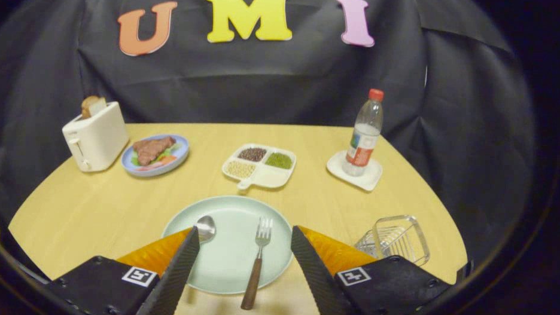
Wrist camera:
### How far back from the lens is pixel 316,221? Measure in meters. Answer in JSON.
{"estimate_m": 0.323}

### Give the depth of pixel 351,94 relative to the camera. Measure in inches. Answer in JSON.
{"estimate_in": 31.9}

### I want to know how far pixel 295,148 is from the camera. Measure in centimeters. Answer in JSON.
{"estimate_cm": 55.9}

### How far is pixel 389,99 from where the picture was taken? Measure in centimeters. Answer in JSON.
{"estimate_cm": 79.5}

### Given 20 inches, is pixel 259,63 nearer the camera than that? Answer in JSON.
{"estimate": false}

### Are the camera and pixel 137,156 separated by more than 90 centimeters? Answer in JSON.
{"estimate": false}

